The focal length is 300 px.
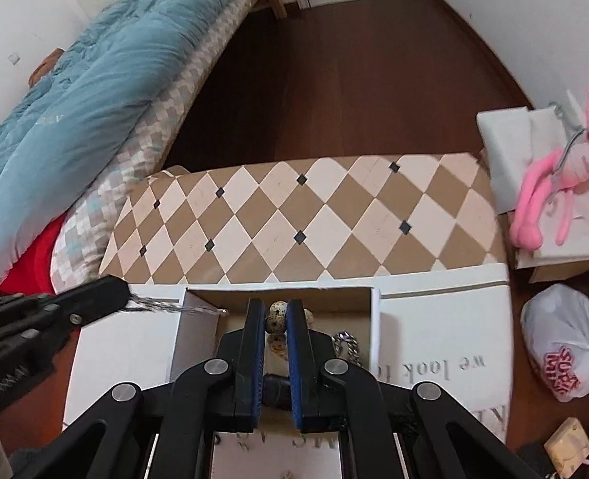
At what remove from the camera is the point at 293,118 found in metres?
1.128

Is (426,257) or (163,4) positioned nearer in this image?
(426,257)

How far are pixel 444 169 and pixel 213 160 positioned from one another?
38.93 inches

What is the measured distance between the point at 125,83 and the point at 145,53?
11.2 centimetres

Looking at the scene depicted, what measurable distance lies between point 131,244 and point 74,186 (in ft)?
0.641

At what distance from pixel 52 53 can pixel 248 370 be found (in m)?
2.413

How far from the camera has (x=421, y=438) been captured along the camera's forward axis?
5.2cm

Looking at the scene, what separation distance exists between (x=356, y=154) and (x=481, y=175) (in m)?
0.685

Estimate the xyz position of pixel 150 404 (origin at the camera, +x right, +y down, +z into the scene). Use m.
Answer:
(-0.036, 0.043, 0.062)

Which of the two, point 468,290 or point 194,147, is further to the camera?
point 194,147

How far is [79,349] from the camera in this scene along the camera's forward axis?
35.9 cm

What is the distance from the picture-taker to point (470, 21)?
39.74 inches

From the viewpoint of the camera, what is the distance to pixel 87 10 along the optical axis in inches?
55.91

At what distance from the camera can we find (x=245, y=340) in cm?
9.0

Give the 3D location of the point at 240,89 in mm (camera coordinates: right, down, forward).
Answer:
(-261, -746, 1342)

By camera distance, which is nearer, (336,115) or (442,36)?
(336,115)

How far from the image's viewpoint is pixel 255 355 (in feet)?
0.276

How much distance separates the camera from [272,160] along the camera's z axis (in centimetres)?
105.9

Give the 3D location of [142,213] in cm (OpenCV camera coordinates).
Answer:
(-24.9, -4.1, 44.8)

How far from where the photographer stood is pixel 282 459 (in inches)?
9.31

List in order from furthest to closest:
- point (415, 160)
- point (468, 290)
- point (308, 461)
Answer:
point (415, 160) → point (468, 290) → point (308, 461)

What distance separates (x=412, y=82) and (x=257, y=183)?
102.2 cm

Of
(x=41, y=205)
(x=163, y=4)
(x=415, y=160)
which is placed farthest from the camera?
(x=163, y=4)
